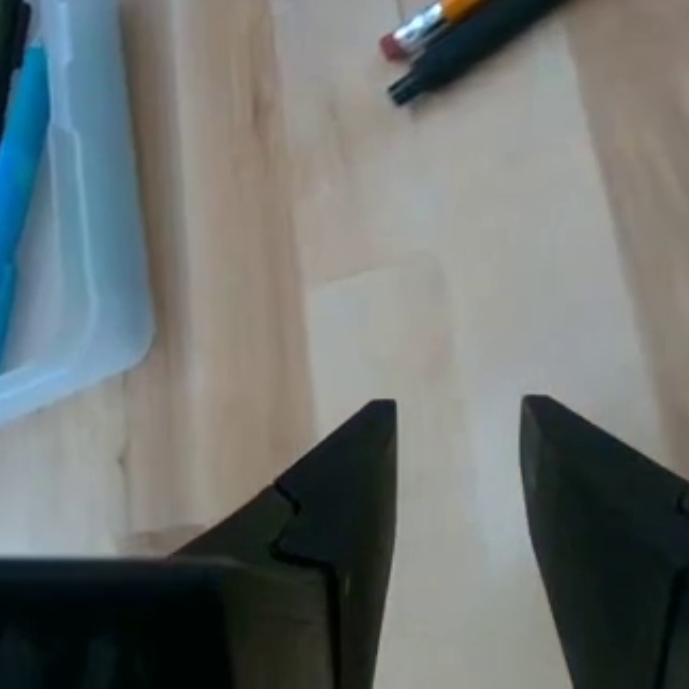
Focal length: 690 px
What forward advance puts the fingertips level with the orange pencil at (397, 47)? I'd say 10.4 cm.
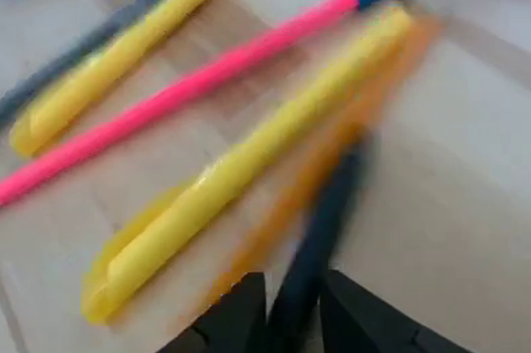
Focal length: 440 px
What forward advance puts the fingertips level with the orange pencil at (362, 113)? I'd say 4.3 cm.
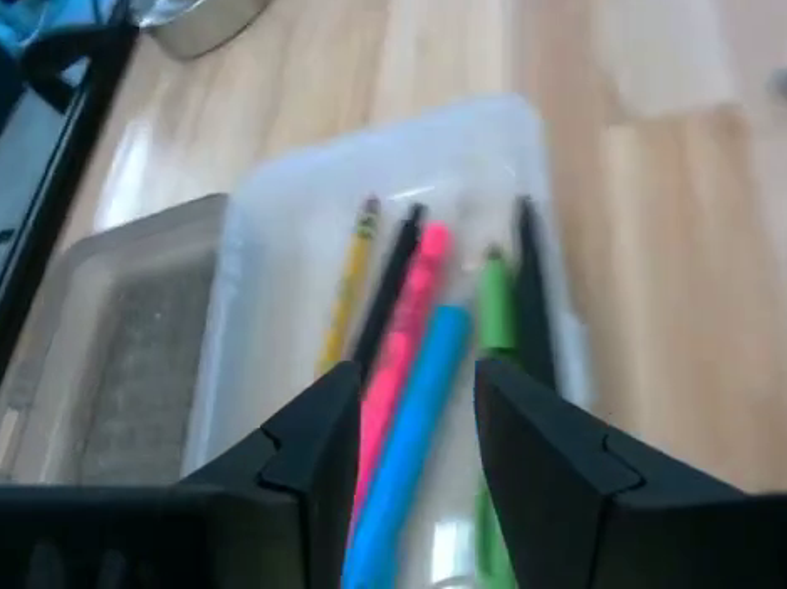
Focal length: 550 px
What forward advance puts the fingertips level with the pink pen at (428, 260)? I'd say 10.7 cm.
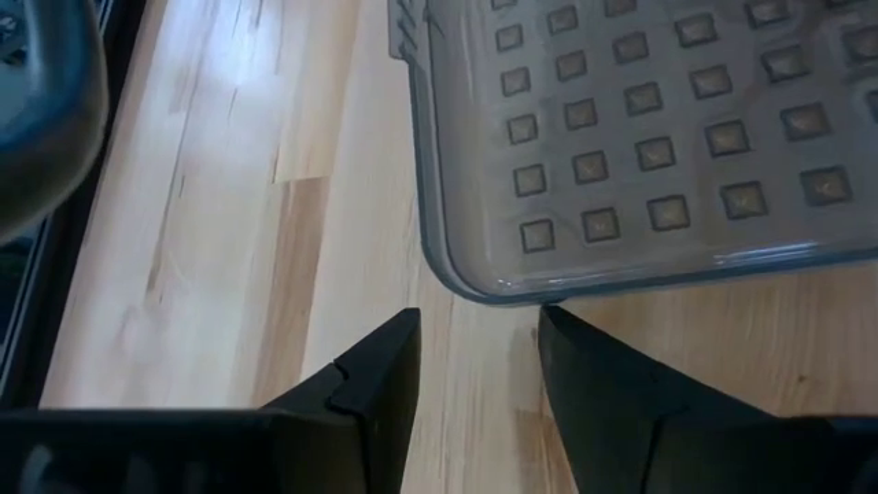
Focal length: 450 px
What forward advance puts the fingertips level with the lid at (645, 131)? I'd say 3.0 cm.
